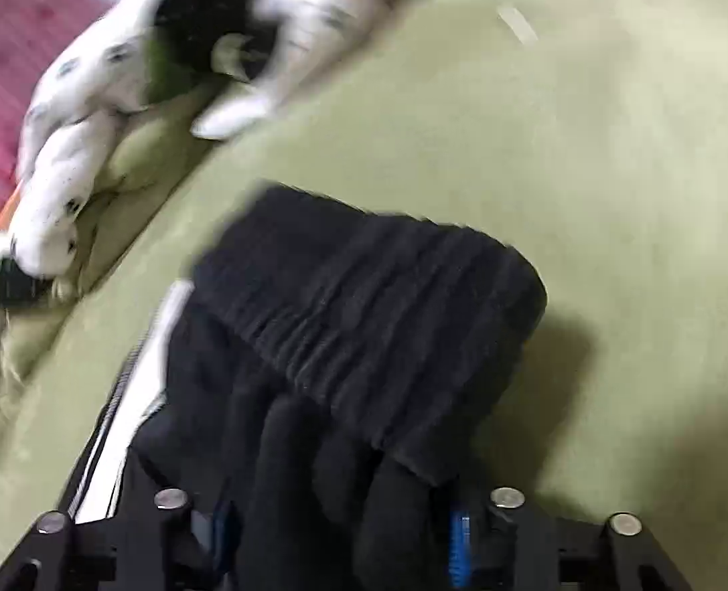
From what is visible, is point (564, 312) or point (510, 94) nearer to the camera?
point (564, 312)

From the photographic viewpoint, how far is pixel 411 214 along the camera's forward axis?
185mm

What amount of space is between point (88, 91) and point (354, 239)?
0.524 m

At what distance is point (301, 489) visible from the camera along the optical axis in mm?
89

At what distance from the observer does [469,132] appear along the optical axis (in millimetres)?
192

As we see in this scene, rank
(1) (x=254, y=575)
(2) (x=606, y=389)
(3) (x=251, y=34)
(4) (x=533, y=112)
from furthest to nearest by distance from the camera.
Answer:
(3) (x=251, y=34) → (4) (x=533, y=112) → (2) (x=606, y=389) → (1) (x=254, y=575)

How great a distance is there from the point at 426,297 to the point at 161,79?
520 mm

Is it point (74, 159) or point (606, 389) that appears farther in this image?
point (74, 159)

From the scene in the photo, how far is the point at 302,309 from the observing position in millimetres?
108

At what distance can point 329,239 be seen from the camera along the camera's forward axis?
0.117 m

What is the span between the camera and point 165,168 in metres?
0.522

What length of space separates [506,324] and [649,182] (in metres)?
0.088

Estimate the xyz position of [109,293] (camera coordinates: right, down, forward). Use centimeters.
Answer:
(-34.5, -0.6, 48.8)

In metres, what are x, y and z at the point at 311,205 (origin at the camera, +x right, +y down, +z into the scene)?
(-0.016, -0.028, 0.128)

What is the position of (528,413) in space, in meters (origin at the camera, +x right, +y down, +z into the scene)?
(0.047, 0.033, 0.107)

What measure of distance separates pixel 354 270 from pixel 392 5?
0.505m

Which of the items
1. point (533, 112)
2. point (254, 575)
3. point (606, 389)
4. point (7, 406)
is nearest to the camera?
point (254, 575)

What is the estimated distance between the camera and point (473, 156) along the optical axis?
181 millimetres

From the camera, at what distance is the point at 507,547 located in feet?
0.217

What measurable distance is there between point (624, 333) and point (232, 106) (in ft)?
1.610

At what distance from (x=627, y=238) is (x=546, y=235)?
0.098 feet

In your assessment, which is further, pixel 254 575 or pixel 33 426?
pixel 33 426

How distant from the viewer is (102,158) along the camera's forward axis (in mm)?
477
